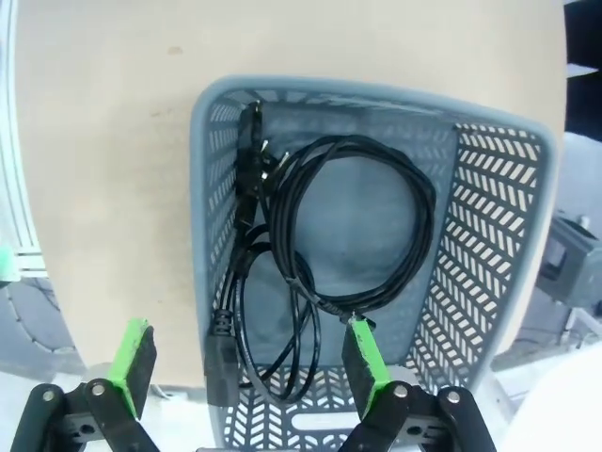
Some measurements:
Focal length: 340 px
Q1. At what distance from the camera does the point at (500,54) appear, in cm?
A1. Roughly 26.4 cm.

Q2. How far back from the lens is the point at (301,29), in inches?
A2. Close to 10.0 in.

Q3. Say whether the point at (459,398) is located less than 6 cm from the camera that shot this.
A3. No

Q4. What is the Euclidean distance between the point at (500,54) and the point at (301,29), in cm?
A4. About 19.7 cm.

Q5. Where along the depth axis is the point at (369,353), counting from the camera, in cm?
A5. 11.1 cm or so.

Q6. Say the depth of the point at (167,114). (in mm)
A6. It's roughly 271 mm from the lens.

